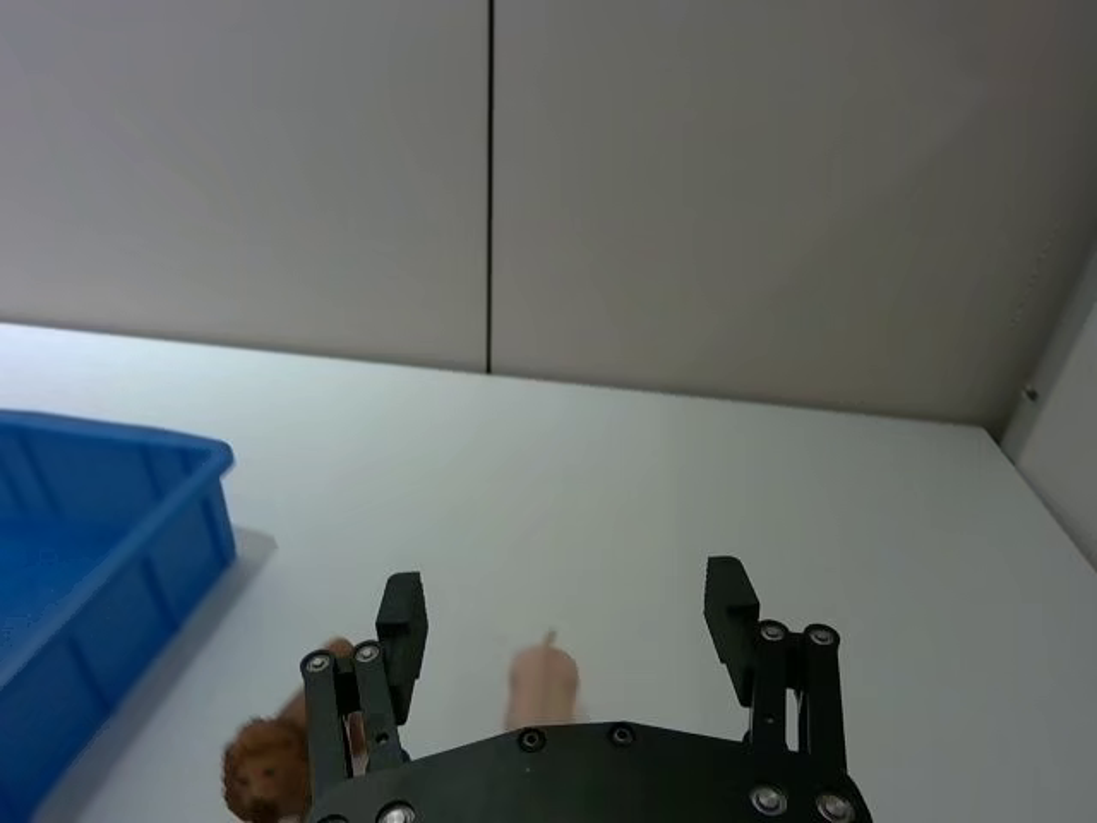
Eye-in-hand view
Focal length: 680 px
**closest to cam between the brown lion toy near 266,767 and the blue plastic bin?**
The brown lion toy

